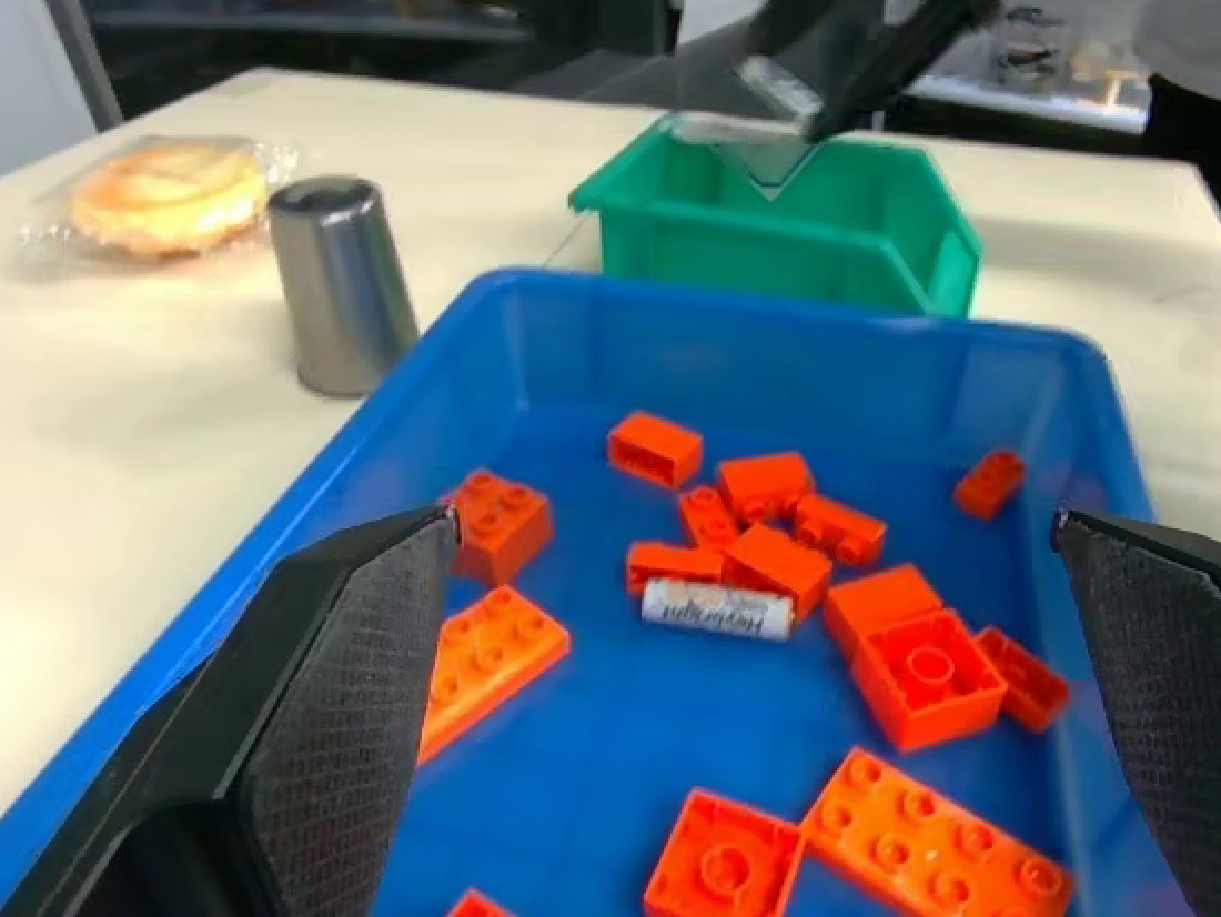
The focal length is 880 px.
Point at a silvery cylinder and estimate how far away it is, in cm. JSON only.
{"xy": [345, 287], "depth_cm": 35.7}
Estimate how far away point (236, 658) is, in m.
0.065
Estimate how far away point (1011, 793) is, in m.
0.229
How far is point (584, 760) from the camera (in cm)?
23.6
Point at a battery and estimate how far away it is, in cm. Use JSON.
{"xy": [713, 609], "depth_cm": 26.6}
